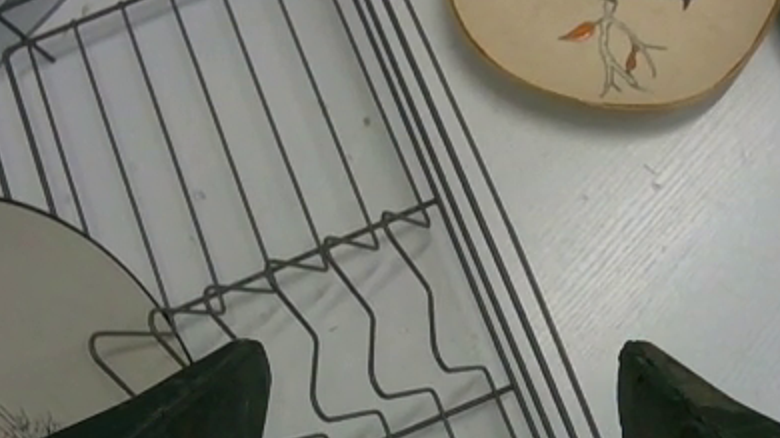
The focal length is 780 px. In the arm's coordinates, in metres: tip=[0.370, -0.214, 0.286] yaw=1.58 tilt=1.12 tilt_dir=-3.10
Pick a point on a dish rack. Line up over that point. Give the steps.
Dish rack: at (193, 73)
Spot straight below the gripper: (493, 423)
Error right in the picture ≈ -0.180 m
Error up in the picture ≈ 0.209 m
Picture right, in the arm's axes = (cos(yaw), sin(yaw)) = (cos(1.58), sin(1.58)) = (-0.009, 1.000)
Picture up, in the arm's axes = (-sin(yaw), cos(yaw)) = (-1.000, -0.009)
Move = error right × picture right + error up × picture up = -0.180 × (-0.009, 1.000) + 0.209 × (-1.000, -0.009) = (-0.207, -0.182) m
Goal = tip + move = (0.370, -0.214) + (-0.207, -0.182) = (0.163, -0.396) m
Length of the move = √((-0.207)² + (-0.182)²) = 0.276 m
Lined up already (within 0.02 m)? 0.276 ≥ 0.02, so no
